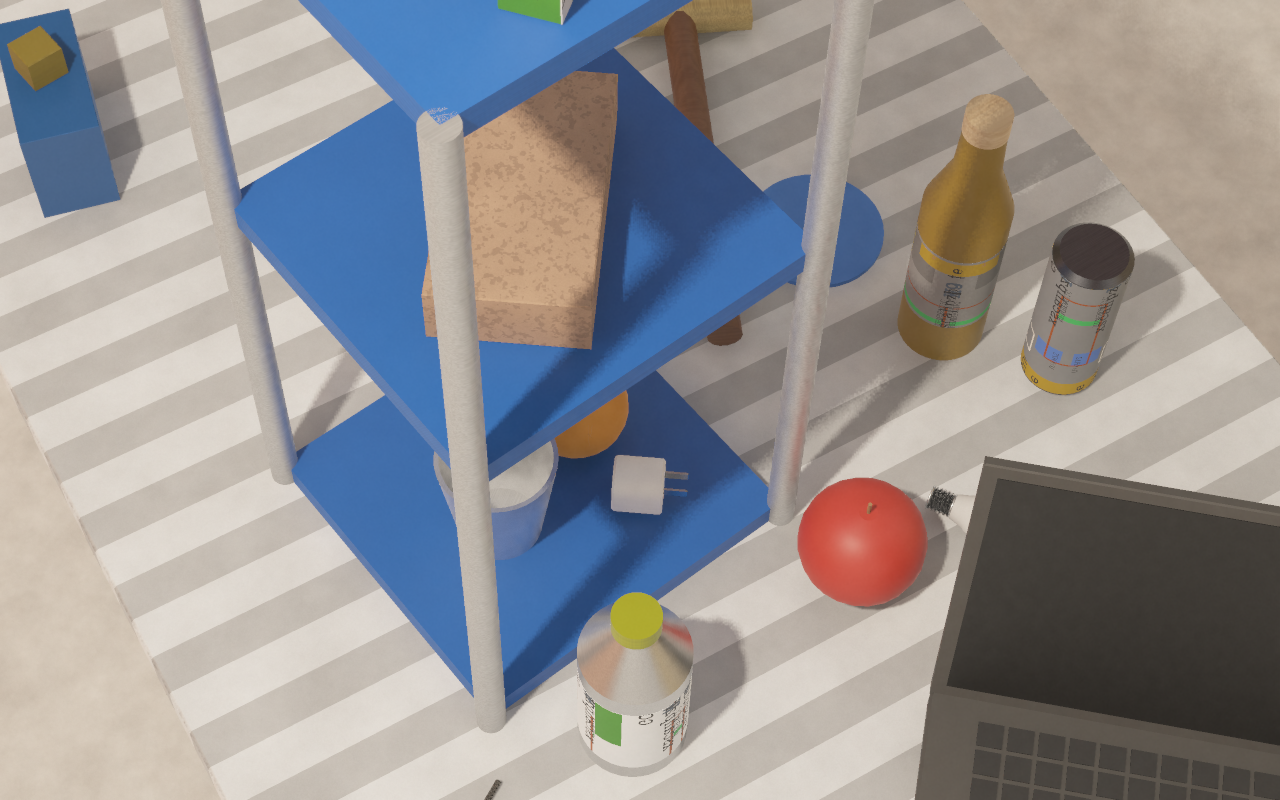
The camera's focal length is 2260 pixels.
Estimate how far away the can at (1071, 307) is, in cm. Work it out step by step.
Real size ≈ 5.2 cm
Edges: (1038, 296), (1114, 321)
Size in the image = √((1114 - 1038)² + (321 - 296)²) = 80 px
Depth = focal length · real size / size in the image = 2260 · 5.2 / 80 = 146.9 cm
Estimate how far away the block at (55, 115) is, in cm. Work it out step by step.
Real size ≈ 14.0 cm
Edges: (30, 17), (79, 209)
Size in the image = √((79 - 30)² + (209 - 17)²) = 198 px
Depth = focal length · real size / size in the image = 2260 · 14.0 / 198 = 159.8 cm
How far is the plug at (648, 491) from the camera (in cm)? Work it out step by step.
Real size ≈ 3.6 cm
Edges: (647, 513), (652, 458)
Size in the image = √((652 - 647)² + (513 - 458)²) = 55 px
Depth = focal length · real size / size in the image = 2260 · 3.6 / 55 = 147.9 cm
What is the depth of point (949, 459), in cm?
152.1
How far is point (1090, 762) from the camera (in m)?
1.392
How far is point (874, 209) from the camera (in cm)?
162.7
